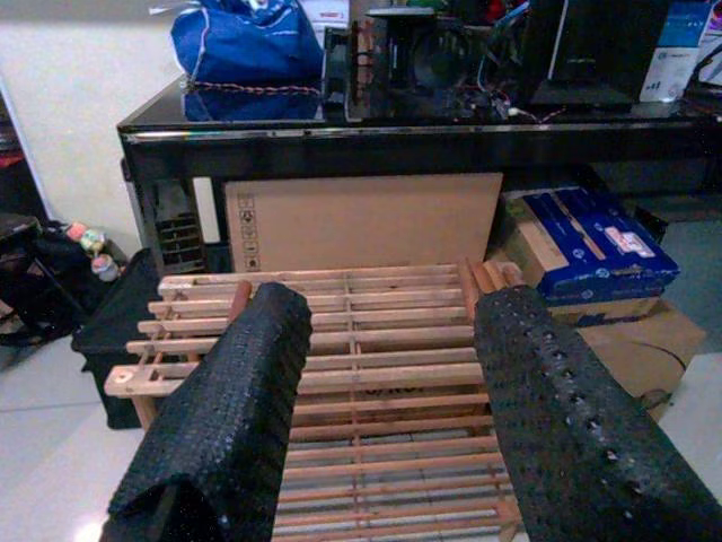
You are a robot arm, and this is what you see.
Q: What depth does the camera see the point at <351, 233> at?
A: Approximately 0.717 m.
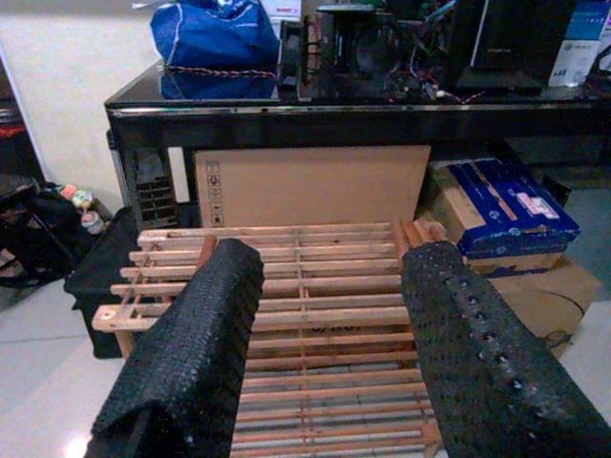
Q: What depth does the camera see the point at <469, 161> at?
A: Approximately 0.851 m.
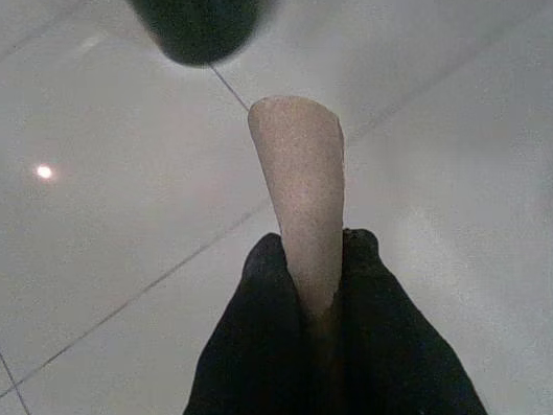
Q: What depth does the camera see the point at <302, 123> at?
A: Approximately 0.089 m.
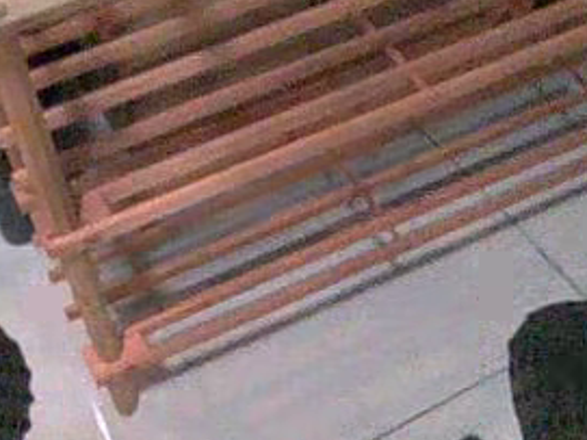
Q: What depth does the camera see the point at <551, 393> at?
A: Approximately 0.096 m.
